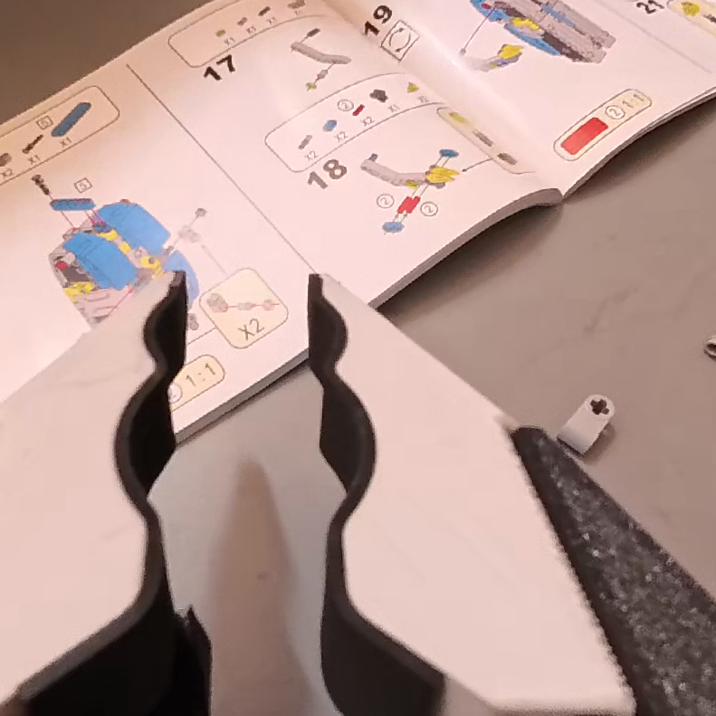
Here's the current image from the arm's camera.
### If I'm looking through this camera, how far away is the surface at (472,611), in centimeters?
7.4 centimeters

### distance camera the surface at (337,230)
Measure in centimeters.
21.2 centimeters

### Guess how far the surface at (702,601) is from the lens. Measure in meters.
0.078 meters

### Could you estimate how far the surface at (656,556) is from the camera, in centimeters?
8.3 centimeters

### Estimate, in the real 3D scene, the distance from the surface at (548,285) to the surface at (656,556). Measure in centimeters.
15.4 centimeters

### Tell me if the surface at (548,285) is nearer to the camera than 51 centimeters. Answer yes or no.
yes

